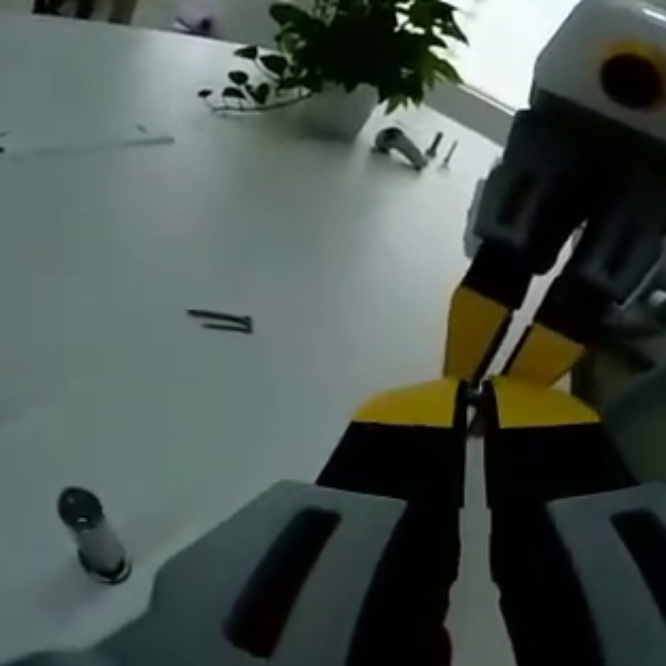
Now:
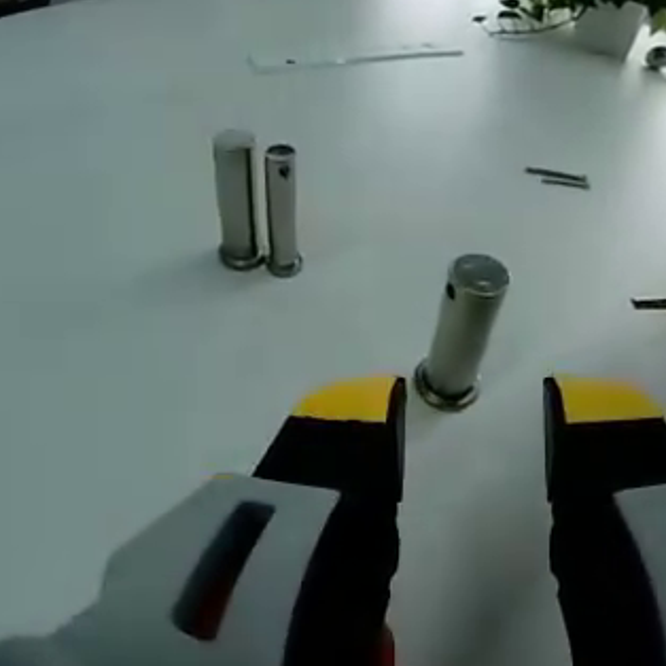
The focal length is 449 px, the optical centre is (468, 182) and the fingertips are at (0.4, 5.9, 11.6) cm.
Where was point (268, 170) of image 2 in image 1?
out of view
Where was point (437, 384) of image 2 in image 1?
[95, 565]
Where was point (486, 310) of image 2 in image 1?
[97, 532]
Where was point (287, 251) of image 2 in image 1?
out of view
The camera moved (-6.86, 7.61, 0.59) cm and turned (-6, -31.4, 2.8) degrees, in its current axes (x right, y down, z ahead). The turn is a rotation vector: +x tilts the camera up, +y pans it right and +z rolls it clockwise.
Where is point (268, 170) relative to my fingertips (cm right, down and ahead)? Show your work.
In image 1: out of view, so can't triangulate
Depth by eye ≈ 17.1 cm
Right of the camera ≈ -8.2 cm
Down from the camera ≈ -0.5 cm
Offset = (right, down, depth) - fingertips = (-8.2, -0.5, 17.1) - (0.4, 5.9, 11.6) = (-8.6, -6.4, 5.5) cm
Is that point where the fingertips would close? no
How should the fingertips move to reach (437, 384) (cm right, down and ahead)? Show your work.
In image 1: (95, 565)
Lens distortion: too large to triangulate
Depth by eye ≈ 15.6 cm
Right of the camera ≈ -1.1 cm
Down from the camera ≈ 7.6 cm
Offset = (right, down, depth) - fingertips = (-1.1, 7.6, 15.6) - (0.4, 5.9, 11.6) = (-1.5, 1.7, 4.0) cm
Is that point where the fingertips would close? no
